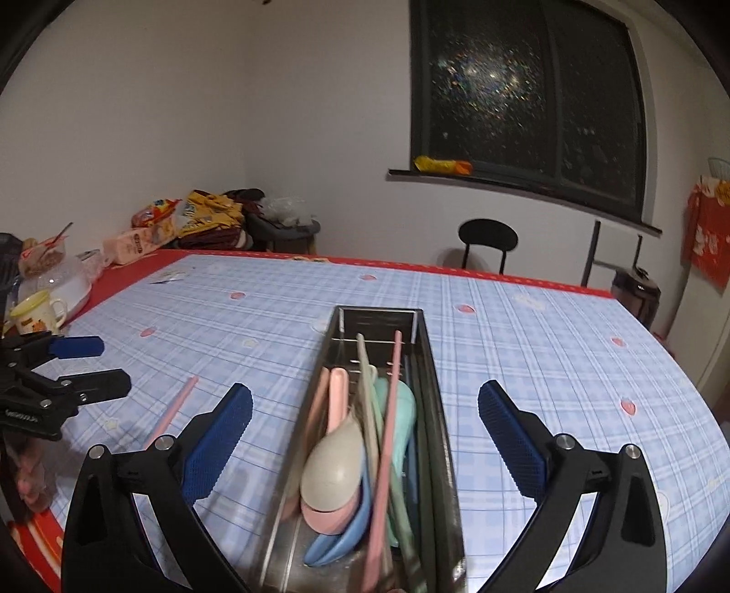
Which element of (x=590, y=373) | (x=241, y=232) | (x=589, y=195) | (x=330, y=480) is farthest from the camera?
(x=589, y=195)

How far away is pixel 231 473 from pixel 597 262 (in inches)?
63.13

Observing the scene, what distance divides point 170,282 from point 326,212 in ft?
3.09

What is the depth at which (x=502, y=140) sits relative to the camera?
1065 mm

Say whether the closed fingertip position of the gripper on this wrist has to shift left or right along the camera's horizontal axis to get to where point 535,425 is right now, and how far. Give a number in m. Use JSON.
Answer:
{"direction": "right", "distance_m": 0.053}

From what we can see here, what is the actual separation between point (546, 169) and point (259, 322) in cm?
144.1

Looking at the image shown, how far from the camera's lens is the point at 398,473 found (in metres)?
0.16

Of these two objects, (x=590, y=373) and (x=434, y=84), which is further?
(x=434, y=84)

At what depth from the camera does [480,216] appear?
1.15 metres

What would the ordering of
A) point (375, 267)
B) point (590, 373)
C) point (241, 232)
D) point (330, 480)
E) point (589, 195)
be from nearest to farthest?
point (330, 480)
point (590, 373)
point (375, 267)
point (241, 232)
point (589, 195)

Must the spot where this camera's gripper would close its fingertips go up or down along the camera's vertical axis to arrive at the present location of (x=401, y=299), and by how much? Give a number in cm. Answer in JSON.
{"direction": "up", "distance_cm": 4.2}

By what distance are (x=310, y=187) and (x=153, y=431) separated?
1.28 meters

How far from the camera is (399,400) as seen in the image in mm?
204

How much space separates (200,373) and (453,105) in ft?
4.66

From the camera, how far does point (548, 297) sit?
0.44 meters

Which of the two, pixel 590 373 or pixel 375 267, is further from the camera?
pixel 375 267

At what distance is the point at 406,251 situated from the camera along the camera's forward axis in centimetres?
129.9

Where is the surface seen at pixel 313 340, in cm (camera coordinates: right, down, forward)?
(-5.8, 4.3, 32.2)

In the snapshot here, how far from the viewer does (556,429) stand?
18.8 centimetres

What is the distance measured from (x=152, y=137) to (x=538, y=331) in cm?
124.9

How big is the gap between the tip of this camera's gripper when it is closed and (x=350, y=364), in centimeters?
15.5

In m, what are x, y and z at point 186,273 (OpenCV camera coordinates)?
(-0.380, -0.065, 0.518)

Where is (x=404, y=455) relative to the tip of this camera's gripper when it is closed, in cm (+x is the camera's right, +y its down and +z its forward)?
(2.8, 7.0, 4.5)

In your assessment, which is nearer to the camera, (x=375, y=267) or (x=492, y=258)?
(x=375, y=267)

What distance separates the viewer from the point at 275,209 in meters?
1.08

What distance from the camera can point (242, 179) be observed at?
4.202 ft

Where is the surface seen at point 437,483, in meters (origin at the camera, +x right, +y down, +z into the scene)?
(0.043, 0.104, 0.134)
